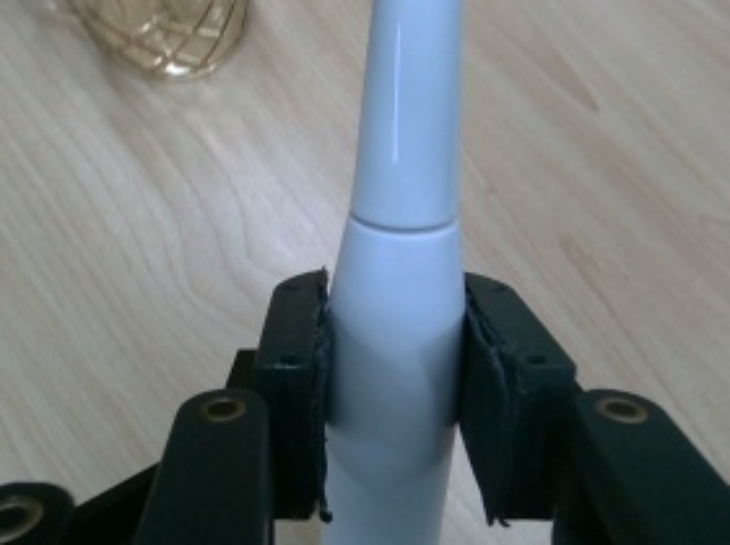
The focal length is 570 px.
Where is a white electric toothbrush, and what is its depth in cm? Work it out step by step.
Location: (398, 289)
Opposite edges: (334, 281), (461, 285)
Size in pixels = √((461 − 334)² + (285 − 281)²) = 127 px
Physical size ≈ 2.0 cm
Distance from the camera = focal length × physical size ÷ size in pixels = 570 × 2.0 ÷ 127 = 9.0 cm
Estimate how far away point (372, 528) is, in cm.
10.1
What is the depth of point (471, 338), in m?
0.09
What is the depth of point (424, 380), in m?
0.09
